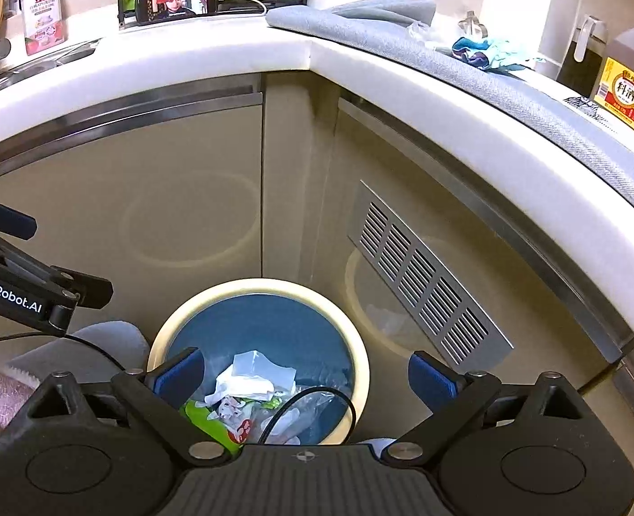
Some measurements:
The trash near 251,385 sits 21.5 inches from the camera.
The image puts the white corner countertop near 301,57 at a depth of 12.6 inches.
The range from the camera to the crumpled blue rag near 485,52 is 11.6 inches.
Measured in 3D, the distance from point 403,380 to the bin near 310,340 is 7.1 inches.
